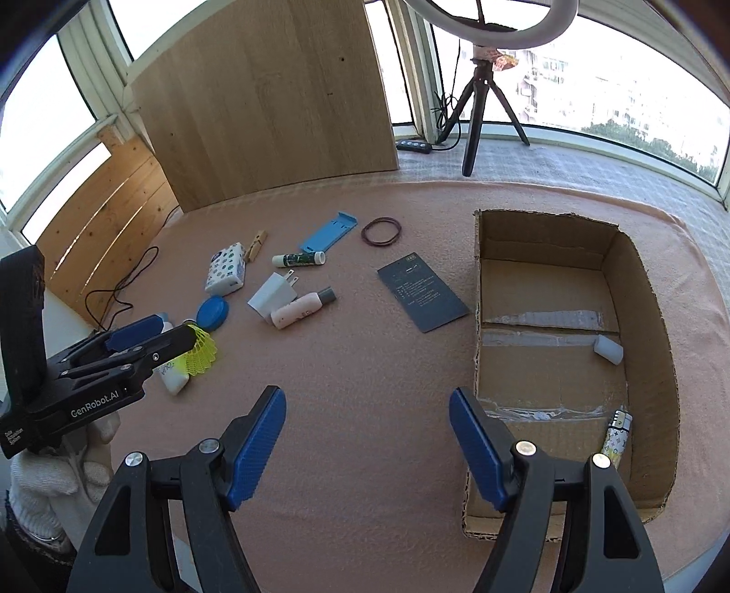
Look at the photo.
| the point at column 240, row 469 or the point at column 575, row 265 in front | point at column 240, row 469 |
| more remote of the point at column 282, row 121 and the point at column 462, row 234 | point at column 282, row 121 |
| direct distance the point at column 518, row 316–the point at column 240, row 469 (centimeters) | 24.9 |
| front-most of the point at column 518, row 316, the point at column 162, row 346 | point at column 162, row 346 |
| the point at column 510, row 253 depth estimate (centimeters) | 26.2 |
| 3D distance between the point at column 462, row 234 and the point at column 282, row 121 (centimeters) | 36.4 |
